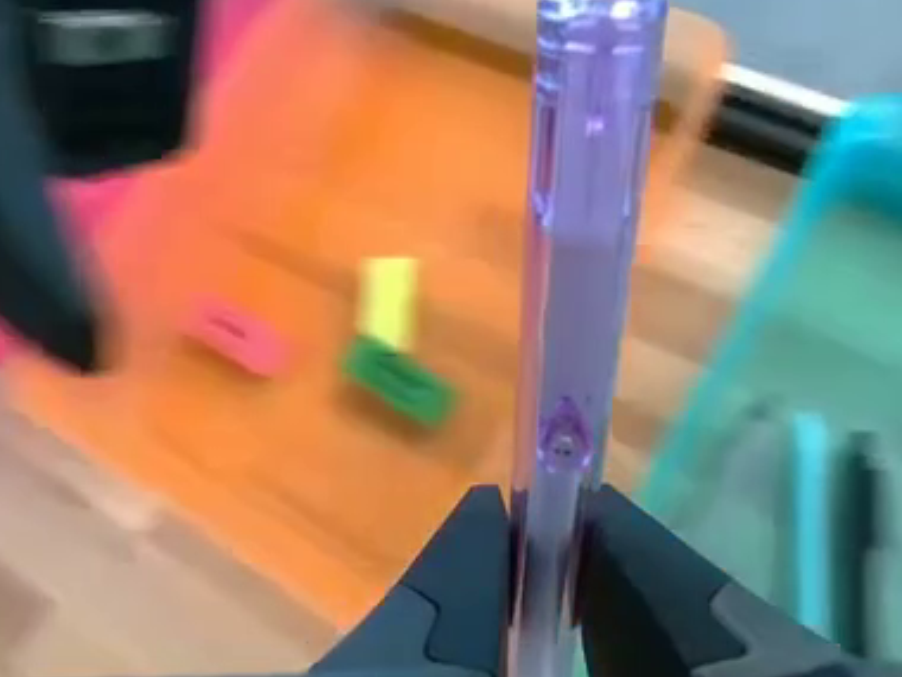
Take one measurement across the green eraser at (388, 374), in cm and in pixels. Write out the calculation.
True size ≈ 5.1 cm
Edge pixels: (349, 348), (447, 414)
Size in pixels = √((447 − 349)² + (414 − 348)²) = 118 px
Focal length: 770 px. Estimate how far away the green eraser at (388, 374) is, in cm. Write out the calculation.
Distance = focal length × true size / size in pixels = 770 × 5.1 / 118 = 33.3 cm
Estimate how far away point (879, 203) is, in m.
0.31
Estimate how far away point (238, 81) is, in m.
0.36
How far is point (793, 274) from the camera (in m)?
0.32
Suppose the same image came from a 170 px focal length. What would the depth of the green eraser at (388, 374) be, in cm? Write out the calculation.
Distance = focal length × true size / size in pixels = 170 × 5.1 / 118 = 7.3 cm
